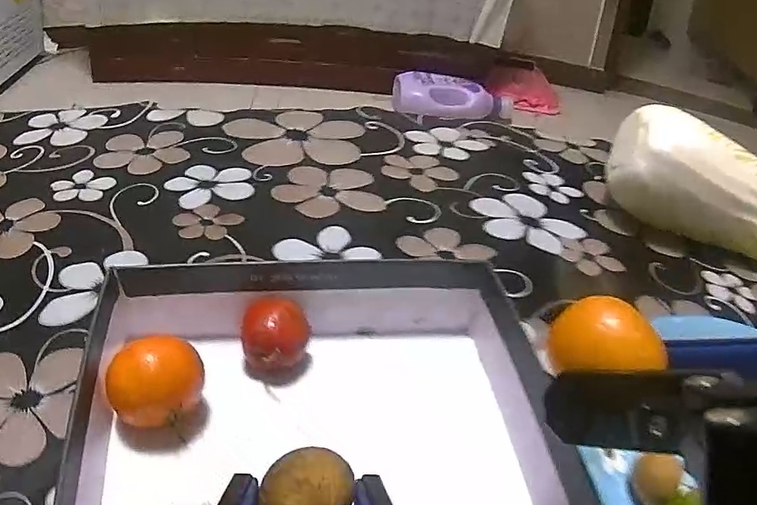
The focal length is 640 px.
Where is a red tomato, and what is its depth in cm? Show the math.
Pixel: (275, 331)
Edge pixels: (269, 377), (280, 297)
Size in the image = sqrt((280 - 269)^2 + (377 - 297)^2) = 81 px
Physical size: about 3.6 cm
Depth = focal length * physical size / size in the image = 640 * 3.6 / 81 = 28.4 cm
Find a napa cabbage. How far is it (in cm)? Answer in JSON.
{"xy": [716, 199], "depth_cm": 36.0}
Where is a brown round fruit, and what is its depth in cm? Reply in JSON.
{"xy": [306, 496], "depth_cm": 14.6}
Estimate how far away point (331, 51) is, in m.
1.620
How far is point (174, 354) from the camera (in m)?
0.241
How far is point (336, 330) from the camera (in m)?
0.300
